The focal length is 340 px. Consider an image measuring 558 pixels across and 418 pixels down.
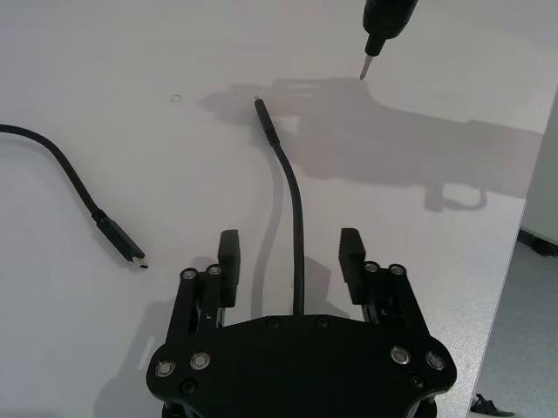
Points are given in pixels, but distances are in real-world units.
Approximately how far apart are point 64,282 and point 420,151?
227 millimetres

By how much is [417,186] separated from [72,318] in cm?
20.5

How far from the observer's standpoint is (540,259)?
3.358 feet

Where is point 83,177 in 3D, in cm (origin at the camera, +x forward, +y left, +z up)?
(20.4, 11.7, 2.0)

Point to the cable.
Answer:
[289, 178]

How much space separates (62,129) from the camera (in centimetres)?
22.3

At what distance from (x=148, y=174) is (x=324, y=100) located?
0.138m

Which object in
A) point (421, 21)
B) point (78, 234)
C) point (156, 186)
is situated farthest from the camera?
point (421, 21)

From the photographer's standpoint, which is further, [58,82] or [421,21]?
[421,21]

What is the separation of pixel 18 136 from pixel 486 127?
1.055 ft

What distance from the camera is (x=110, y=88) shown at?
249 mm

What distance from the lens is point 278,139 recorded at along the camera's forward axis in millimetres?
227

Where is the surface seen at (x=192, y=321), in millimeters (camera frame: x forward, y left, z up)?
(128, 32, -42)

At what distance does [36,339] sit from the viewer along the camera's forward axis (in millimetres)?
152

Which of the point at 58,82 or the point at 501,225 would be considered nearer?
the point at 501,225

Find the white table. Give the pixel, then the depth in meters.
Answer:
(132, 52), 0.273 meters

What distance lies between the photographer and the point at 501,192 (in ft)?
0.722

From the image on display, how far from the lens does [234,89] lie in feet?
0.848

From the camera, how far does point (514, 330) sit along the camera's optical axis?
88.9cm
